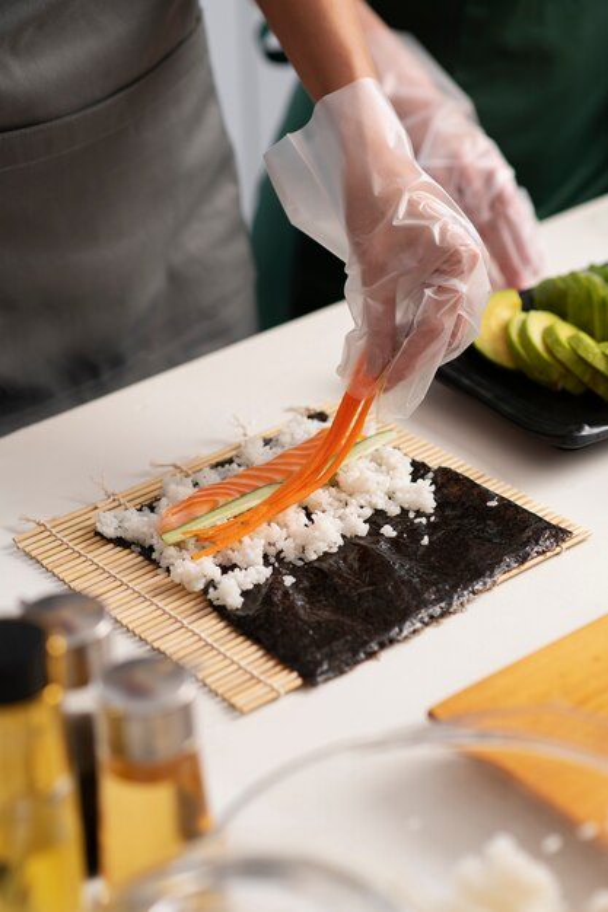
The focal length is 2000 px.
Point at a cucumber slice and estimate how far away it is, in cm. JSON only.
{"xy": [263, 494], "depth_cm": 115.5}
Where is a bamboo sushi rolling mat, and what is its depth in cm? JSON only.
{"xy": [190, 611], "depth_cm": 109.0}
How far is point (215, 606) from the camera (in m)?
1.09
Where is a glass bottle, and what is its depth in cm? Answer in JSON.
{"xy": [79, 688], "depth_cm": 81.2}
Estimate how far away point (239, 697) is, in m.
1.02
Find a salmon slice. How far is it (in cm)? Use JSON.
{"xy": [241, 484], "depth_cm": 116.5}
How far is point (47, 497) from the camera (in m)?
1.20
